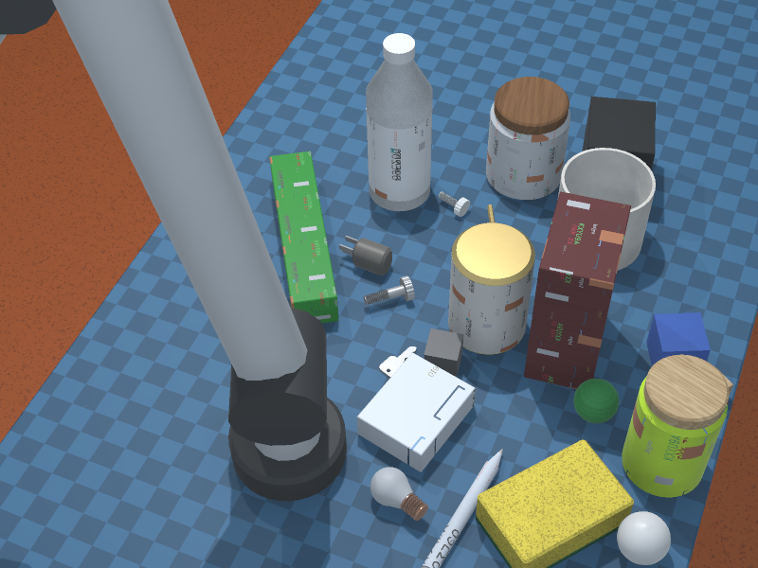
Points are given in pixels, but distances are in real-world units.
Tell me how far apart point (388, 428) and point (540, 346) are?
0.15 m

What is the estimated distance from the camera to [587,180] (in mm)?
1173

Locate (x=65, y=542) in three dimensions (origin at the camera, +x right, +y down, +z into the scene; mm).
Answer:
(-263, 218, 974)

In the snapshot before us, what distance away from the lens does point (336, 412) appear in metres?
1.01

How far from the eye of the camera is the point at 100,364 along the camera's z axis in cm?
109.0

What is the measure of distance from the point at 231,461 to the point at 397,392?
0.519ft

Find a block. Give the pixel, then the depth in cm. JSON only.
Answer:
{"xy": [444, 350], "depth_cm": 105.6}

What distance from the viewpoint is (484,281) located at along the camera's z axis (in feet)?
3.31

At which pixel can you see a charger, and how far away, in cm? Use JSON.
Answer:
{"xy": [369, 255], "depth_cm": 113.5}

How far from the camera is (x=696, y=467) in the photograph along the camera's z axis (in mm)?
953

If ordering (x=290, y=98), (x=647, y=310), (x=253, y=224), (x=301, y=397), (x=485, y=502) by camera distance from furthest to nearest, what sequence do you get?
(x=290, y=98) → (x=647, y=310) → (x=485, y=502) → (x=301, y=397) → (x=253, y=224)

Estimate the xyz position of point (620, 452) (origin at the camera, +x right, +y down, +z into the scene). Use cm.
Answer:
(21.2, 14.8, 102.1)

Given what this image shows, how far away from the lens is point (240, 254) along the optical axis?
785 millimetres

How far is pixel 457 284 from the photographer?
3.396ft

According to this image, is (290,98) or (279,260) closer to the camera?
(279,260)

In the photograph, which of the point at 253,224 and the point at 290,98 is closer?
the point at 253,224

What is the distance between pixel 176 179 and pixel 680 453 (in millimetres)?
470

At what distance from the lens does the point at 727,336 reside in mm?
1099

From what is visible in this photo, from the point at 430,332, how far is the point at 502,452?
129 mm
